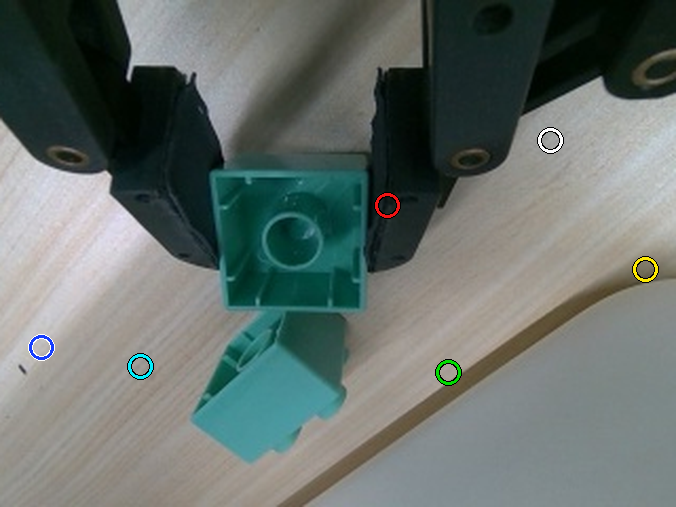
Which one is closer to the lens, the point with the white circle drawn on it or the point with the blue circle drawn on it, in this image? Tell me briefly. Closer: the point with the white circle drawn on it
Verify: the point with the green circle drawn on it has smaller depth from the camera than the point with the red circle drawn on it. nope
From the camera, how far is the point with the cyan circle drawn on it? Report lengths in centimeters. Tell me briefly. 13.9cm from the camera.
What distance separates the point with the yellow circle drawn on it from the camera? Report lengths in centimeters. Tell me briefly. Estimated at 11.6cm.
